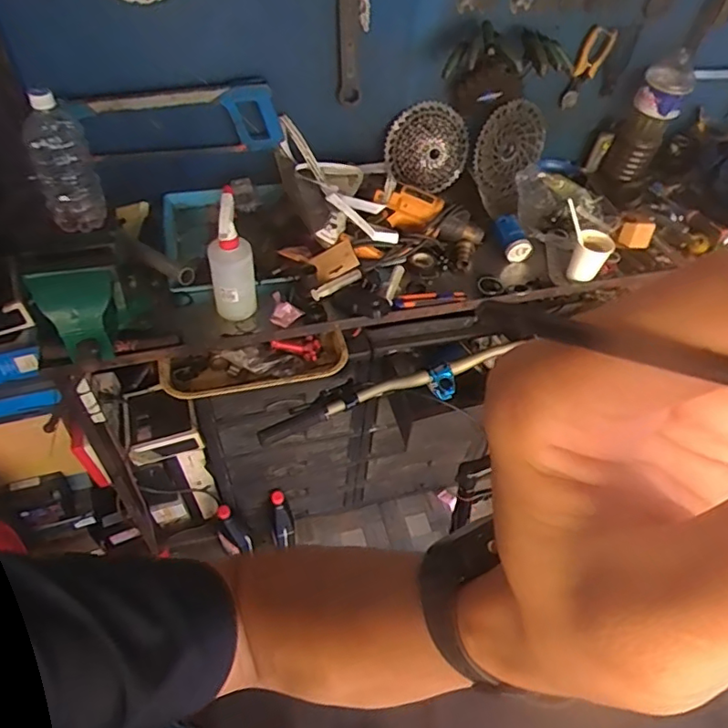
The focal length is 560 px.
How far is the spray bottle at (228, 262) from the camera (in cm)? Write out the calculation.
Edge pixels: (222, 190), (244, 321)
True size ≈ 22.2 cm
Size in the image = √((244 − 222)² + (321 − 190)²) = 133 px
Distance = focal length × true size / size in the image = 560 × 22.2 / 133 = 93.5 cm
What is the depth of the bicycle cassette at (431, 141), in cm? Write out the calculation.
Edge pixels: (431, 100), (431, 193)
True size ≈ 20.7 cm
Size in the image = 193 − 100 = 93 px
Distance = focal length × true size / size in the image = 560 × 20.7 / 93 = 124.6 cm
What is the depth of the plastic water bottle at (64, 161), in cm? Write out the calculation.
Edge pixels: (36, 89), (87, 232)
True size ≈ 22.5 cm
Size in the image = √((87 − 36)² + (232 − 89)²) = 152 px
Distance = focal length × true size / size in the image = 560 × 22.5 / 152 = 82.9 cm
